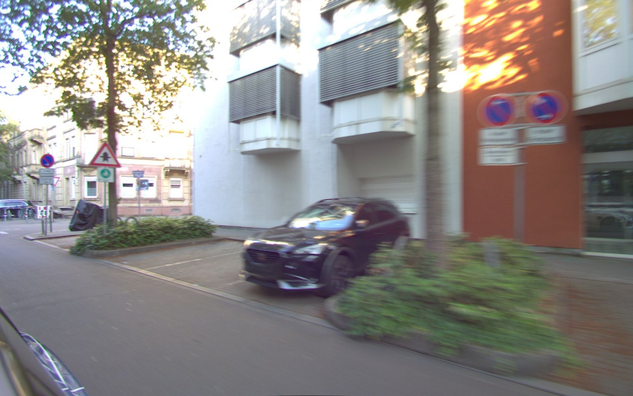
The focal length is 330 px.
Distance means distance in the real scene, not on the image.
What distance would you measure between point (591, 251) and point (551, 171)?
2.12 meters

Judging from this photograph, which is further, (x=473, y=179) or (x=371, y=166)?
(x=371, y=166)

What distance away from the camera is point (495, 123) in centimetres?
602

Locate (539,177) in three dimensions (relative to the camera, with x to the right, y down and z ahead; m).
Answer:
(5.78, -0.49, 8.35)

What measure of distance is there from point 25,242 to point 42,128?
2896 cm

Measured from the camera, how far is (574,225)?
7914 millimetres

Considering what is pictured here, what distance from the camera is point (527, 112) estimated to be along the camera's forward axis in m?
5.77

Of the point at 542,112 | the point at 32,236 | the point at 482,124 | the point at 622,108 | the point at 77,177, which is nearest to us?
the point at 542,112

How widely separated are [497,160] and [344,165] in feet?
20.3

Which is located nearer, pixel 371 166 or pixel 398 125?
pixel 398 125

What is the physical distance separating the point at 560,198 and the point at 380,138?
16.7 feet

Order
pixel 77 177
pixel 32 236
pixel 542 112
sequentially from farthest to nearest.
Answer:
pixel 77 177, pixel 32 236, pixel 542 112

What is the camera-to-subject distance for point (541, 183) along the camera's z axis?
835cm

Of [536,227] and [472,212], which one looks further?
[472,212]

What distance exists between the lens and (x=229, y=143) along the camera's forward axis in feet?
51.5

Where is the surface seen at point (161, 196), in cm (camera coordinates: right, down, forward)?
(-1389, -2, 3034)

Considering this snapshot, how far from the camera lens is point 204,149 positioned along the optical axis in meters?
16.9

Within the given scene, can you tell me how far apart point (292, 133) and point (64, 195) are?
28.8 meters

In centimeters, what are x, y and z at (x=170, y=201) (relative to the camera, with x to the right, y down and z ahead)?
(-1314, 42, 3058)

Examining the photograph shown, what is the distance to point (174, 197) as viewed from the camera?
102ft

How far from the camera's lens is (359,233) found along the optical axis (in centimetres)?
565

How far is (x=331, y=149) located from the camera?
39.3 ft

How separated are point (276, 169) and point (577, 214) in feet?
40.9
